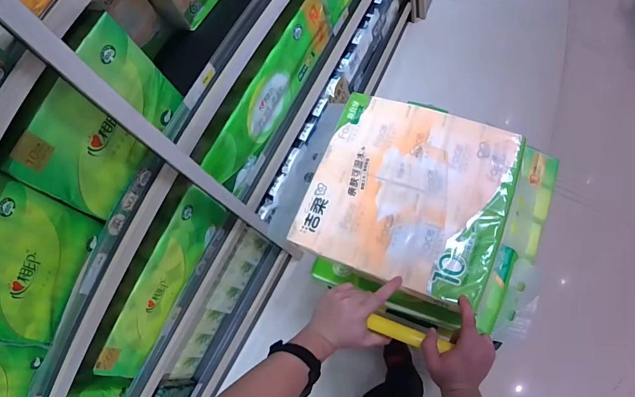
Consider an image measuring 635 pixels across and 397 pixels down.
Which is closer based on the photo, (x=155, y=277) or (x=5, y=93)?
(x=5, y=93)

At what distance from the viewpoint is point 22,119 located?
41.1 centimetres

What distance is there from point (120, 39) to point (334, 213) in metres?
0.429

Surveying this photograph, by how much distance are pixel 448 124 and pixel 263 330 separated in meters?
1.045

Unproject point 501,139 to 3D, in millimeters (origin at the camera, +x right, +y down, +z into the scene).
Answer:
(287, -88, 564)

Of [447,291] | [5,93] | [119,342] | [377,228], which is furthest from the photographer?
[119,342]

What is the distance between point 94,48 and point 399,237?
20.55 inches

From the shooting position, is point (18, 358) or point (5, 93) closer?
point (5, 93)

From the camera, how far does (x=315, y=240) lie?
59.8 cm

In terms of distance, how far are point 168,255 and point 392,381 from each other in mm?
802

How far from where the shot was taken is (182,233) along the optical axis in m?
0.885

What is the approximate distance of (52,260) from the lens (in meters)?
0.549

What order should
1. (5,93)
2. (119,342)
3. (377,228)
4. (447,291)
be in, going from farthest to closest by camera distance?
(119,342) > (377,228) > (447,291) > (5,93)

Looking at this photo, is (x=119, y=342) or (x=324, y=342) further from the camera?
(x=119, y=342)

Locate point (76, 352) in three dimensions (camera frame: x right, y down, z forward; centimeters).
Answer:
(-46.1, 30.9, 63.0)

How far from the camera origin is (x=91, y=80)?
440 millimetres

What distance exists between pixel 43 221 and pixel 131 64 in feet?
0.958

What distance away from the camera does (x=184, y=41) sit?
84.6 cm

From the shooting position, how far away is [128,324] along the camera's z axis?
808mm

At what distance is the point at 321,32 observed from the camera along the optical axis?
110.6 centimetres

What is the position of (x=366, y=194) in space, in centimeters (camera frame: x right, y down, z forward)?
(7.3, -0.5, 59.5)

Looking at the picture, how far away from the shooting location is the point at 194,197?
2.876ft

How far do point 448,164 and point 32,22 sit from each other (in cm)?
58.9
